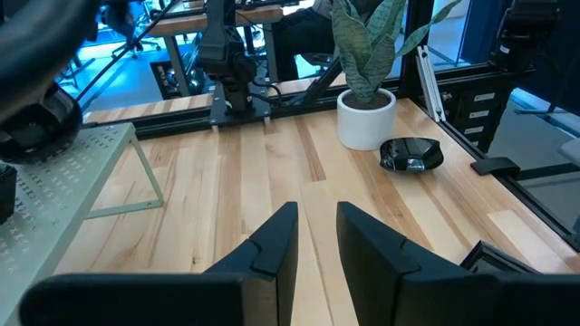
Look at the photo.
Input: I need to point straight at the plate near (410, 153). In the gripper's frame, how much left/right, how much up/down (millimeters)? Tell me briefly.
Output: It's 161 mm right and 73 mm down.
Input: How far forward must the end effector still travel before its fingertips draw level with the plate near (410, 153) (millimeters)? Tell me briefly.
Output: 312 mm or so.
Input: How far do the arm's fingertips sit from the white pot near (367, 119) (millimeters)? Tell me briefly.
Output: 377 mm.
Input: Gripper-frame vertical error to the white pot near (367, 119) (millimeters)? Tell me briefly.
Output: Go 32 mm down.
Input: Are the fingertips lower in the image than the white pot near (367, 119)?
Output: Yes.
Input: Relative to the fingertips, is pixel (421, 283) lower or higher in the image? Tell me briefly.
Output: Pixel (421, 283) is lower in the image.
